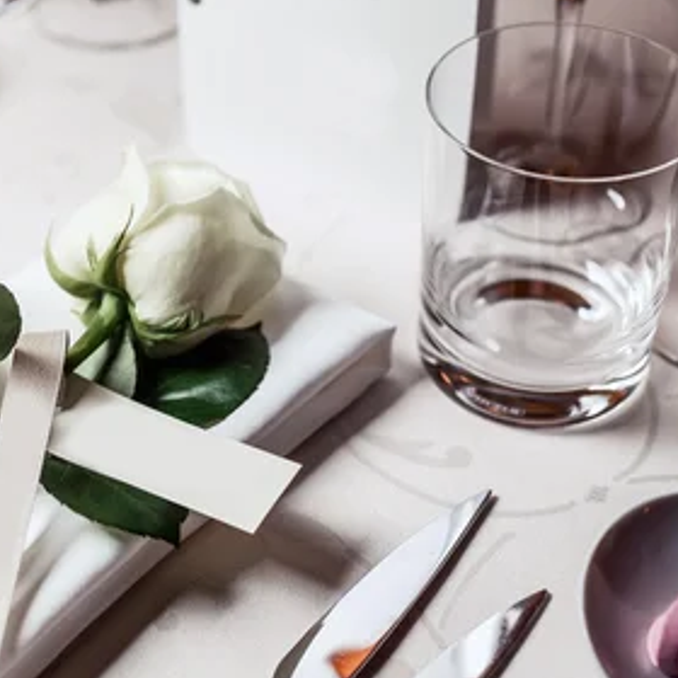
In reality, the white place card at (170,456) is 2 cm wide.
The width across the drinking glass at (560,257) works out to 8 cm.
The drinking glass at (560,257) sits 64 cm from the camera.
